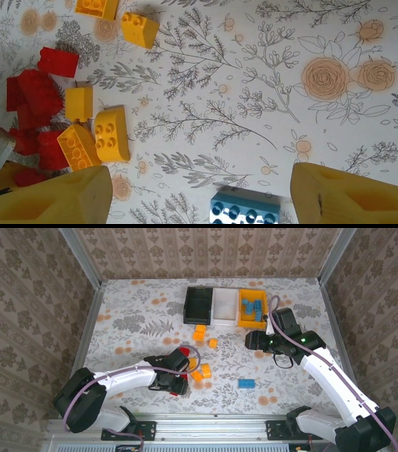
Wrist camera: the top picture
Q: Estimate the straight-line distance from the gripper tips to the blue brick at column 245, row 214. [mm] Digits only.
A: 182
